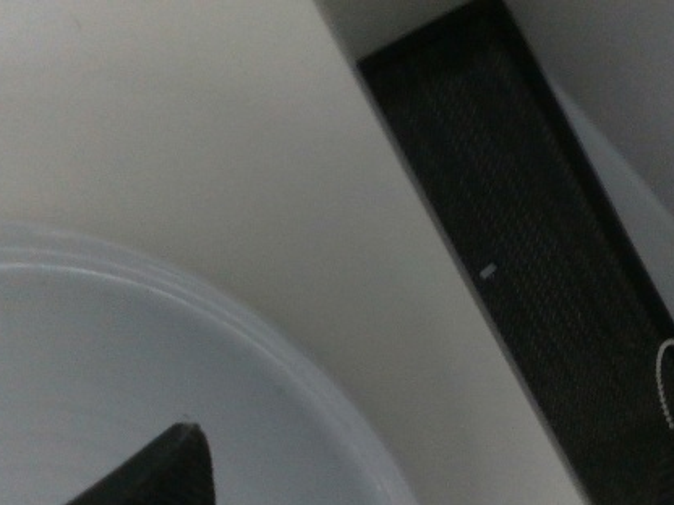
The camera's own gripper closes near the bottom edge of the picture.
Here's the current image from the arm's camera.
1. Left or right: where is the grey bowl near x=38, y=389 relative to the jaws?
left
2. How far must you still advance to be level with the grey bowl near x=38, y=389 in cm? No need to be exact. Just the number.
5
